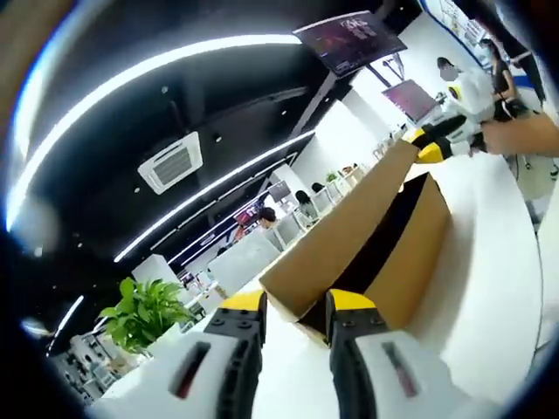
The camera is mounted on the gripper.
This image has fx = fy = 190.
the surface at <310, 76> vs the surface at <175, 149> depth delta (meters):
0.99
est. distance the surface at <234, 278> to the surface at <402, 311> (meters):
1.11
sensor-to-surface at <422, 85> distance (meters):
2.23
